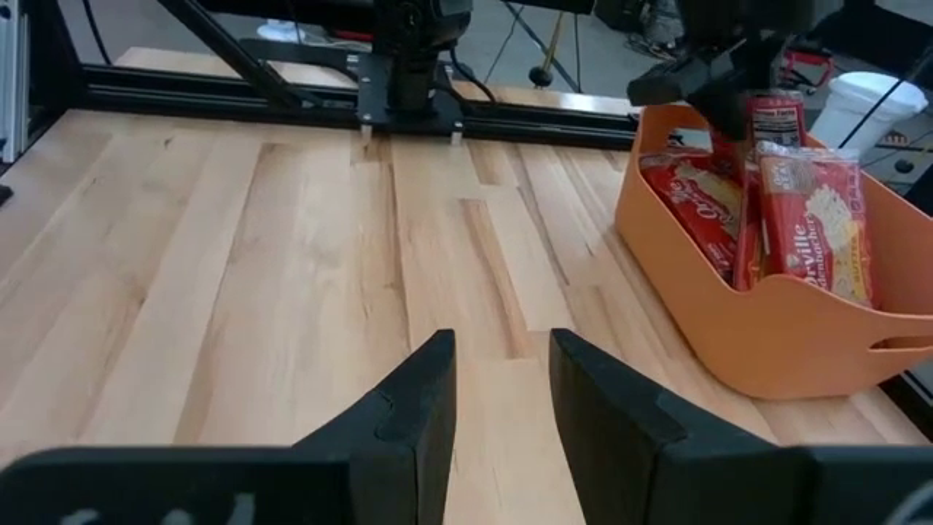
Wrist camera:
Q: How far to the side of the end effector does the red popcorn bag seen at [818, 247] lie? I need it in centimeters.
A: 24.7 to the right
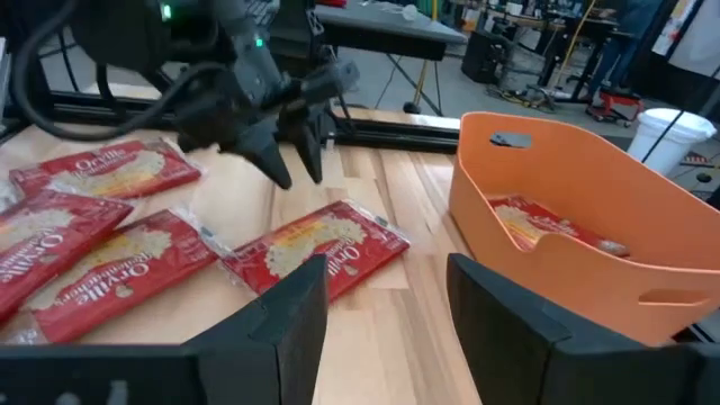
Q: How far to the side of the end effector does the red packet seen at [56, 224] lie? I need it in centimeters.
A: 27.6 to the left
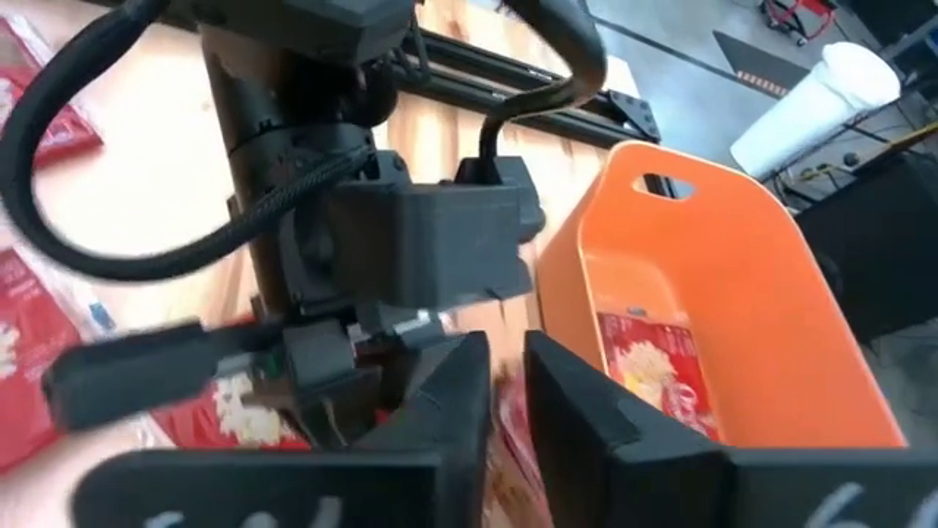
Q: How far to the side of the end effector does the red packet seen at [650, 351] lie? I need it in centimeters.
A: 14.2 to the right
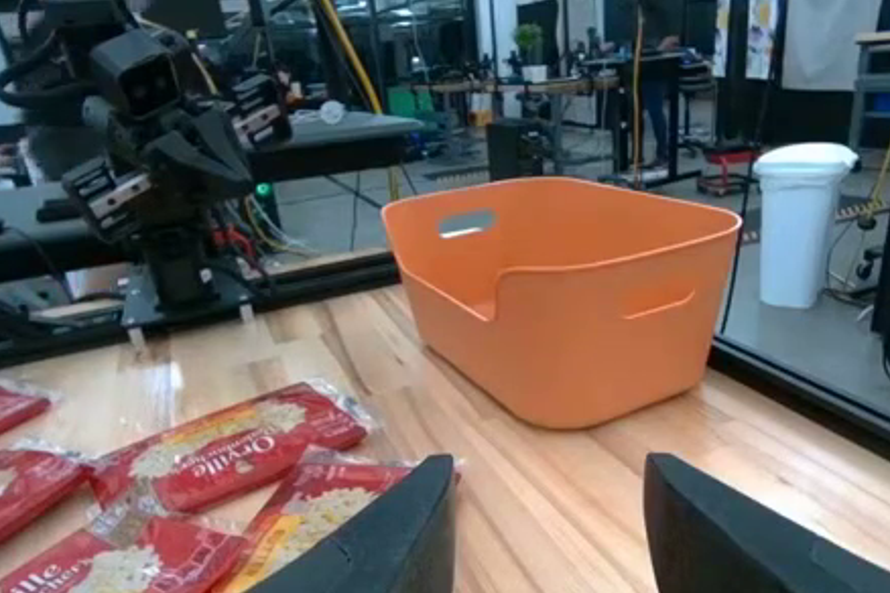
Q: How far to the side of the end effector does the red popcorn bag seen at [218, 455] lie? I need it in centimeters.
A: 19.0 to the left
